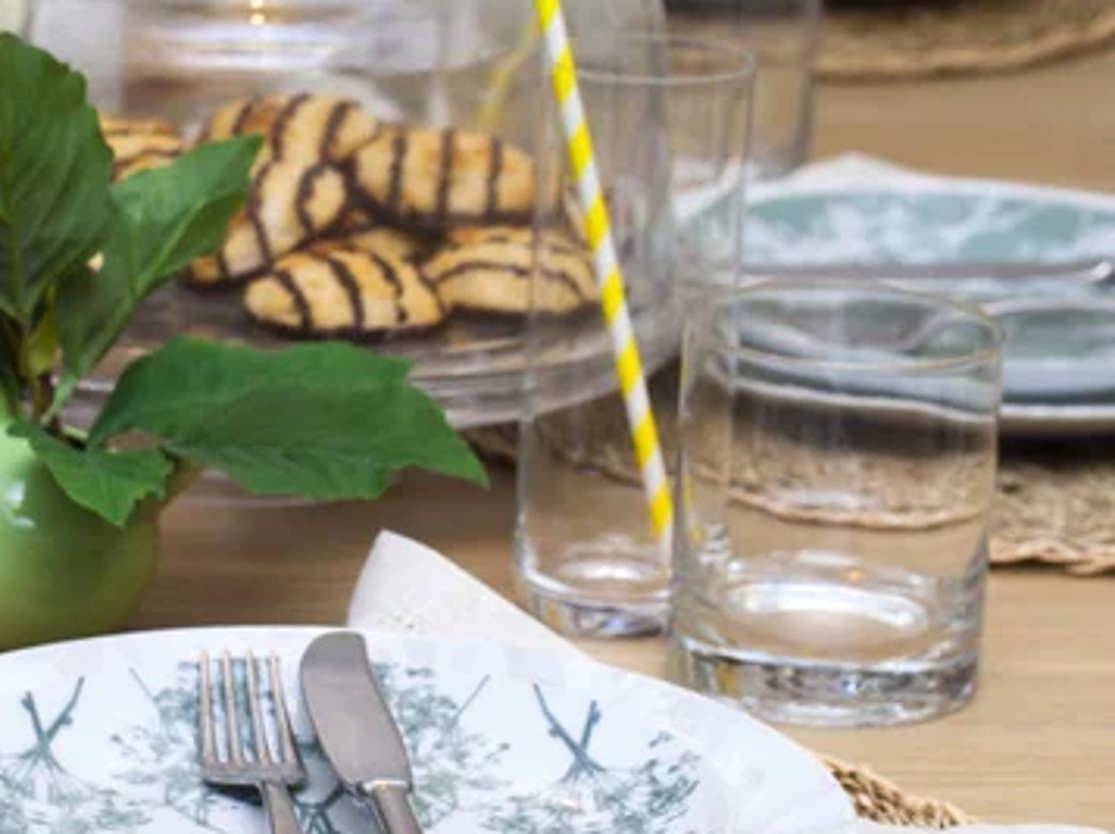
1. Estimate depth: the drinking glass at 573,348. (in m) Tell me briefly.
Estimated at 1.45 m.
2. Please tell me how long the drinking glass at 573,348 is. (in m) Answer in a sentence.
I'd guess 0.18 m.
